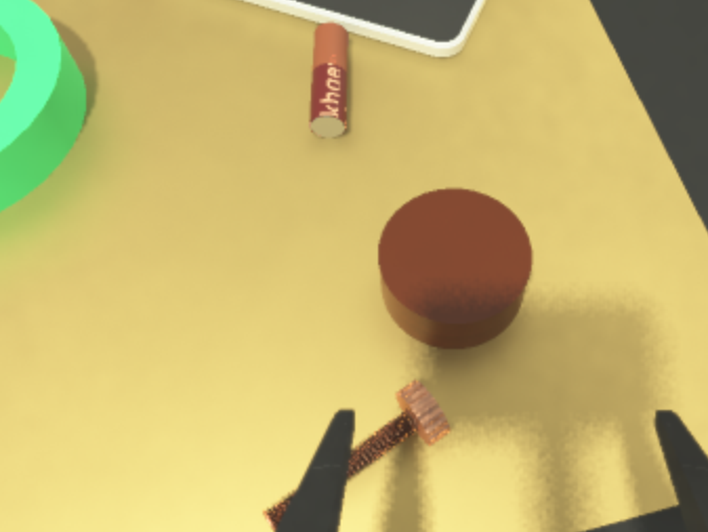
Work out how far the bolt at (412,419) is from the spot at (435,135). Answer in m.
0.119 metres
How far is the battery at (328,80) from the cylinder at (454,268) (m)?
0.099 metres
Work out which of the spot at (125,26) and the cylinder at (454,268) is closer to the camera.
the cylinder at (454,268)
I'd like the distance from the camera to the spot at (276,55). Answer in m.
0.308 metres
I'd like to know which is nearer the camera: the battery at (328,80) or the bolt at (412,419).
the bolt
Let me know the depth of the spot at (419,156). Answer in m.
0.277 metres
